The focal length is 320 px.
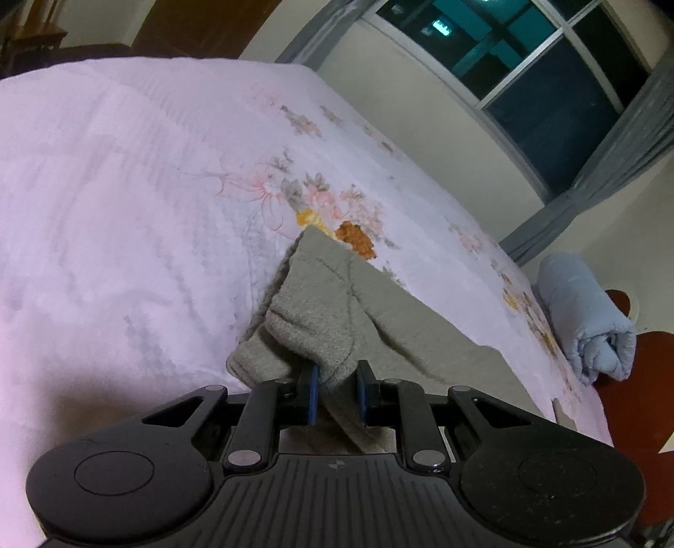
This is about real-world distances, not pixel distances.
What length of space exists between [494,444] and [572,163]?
223.2 cm

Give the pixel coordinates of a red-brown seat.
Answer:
[640,388]

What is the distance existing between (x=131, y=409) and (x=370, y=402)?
10.3cm

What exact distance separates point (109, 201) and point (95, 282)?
6.3 cm

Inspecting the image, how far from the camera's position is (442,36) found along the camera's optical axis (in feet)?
4.038

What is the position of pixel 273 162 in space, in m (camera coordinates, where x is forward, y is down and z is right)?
(0.343, -0.153, -0.075)

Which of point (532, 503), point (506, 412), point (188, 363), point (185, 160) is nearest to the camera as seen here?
point (532, 503)

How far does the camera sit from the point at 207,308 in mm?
168

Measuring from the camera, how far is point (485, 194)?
5.476ft

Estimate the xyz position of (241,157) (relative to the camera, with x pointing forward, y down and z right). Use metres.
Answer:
(0.300, -0.142, -0.101)

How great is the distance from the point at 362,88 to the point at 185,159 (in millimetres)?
1549

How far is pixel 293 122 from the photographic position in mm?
484

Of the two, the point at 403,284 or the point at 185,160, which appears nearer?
the point at 185,160

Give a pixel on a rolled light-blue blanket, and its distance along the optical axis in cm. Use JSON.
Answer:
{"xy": [589, 320], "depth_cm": 91.0}

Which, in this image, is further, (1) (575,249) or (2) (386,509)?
(1) (575,249)

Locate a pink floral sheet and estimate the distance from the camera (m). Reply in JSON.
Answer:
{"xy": [127, 189], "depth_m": 0.171}

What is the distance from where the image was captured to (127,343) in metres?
0.123

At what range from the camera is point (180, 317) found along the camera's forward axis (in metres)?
0.151

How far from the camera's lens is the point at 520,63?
121.2cm

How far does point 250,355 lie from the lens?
0.513 ft
